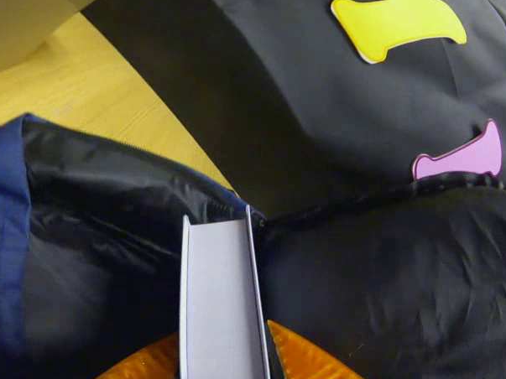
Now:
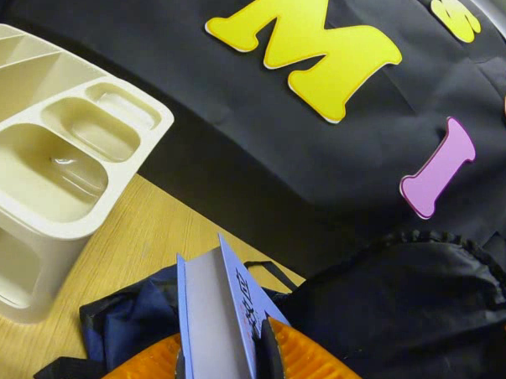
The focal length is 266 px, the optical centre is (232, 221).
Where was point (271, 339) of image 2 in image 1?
on the gripper
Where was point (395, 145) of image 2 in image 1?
[425, 117]
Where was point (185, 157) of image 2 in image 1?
[177, 39]
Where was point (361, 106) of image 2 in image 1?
[404, 61]
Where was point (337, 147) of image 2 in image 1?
[362, 88]
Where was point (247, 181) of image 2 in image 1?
[239, 87]
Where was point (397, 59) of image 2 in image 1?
[460, 39]
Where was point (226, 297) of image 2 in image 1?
moved
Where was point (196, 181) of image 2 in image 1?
[178, 71]
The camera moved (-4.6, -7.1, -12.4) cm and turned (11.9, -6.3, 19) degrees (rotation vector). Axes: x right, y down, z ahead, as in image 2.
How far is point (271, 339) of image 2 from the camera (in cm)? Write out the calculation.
Match in image 1: it moves with the camera, so can't triangulate
Estimated depth: about 11.8 cm
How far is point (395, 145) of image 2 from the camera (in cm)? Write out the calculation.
Match in image 1: (425, 117)
Lens distortion: too large to triangulate
Estimated depth: about 53.2 cm
